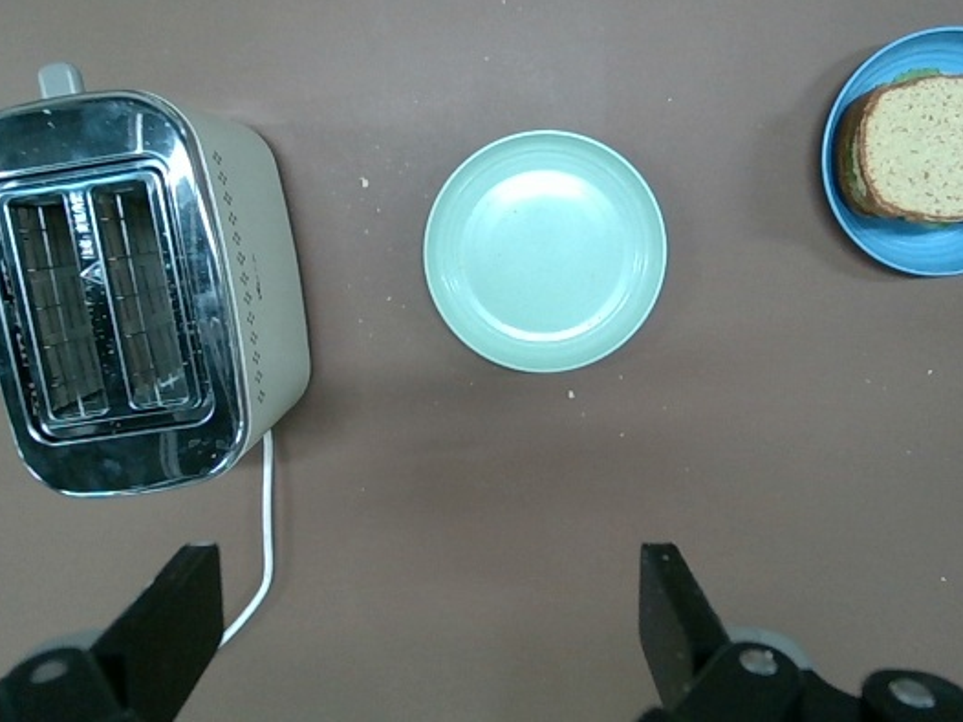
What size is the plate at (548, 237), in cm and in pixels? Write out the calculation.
True size: about 20.0 cm
Opposite edges: (423, 251), (667, 251)
Size in pixels = 667 - 423 = 244 px
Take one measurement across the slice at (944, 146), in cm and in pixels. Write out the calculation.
True size: about 10.9 cm
Opposite edges: (944, 76), (944, 220)
Size in pixels = 220 - 76 = 144 px
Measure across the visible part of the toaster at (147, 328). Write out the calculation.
True size: about 24.2 cm
Opposite edges: (98, 93), (180, 484)
Size in pixels = sqrt((180 - 98)^2 + (484 - 93)^2) = 400 px
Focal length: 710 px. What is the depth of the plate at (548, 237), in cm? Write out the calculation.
Depth = focal length * true size / size in pixels = 710 * 20.0 / 244 = 58.2 cm
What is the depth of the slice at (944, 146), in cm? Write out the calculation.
Depth = focal length * true size / size in pixels = 710 * 10.9 / 144 = 53.7 cm
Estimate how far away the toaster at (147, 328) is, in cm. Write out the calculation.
Depth = focal length * true size / size in pixels = 710 * 24.2 / 400 = 43.0 cm
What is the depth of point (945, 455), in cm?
62.1
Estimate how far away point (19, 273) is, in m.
0.428
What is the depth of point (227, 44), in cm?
59.0
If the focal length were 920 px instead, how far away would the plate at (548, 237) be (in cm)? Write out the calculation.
Depth = focal length * true size / size in pixels = 920 * 20.0 / 244 = 75.4 cm
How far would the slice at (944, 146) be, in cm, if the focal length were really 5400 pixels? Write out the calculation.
Depth = focal length * true size / size in pixels = 5400 * 10.9 / 144 = 408.8 cm
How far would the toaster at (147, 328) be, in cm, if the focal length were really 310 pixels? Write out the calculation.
Depth = focal length * true size / size in pixels = 310 * 24.2 / 400 = 18.8 cm
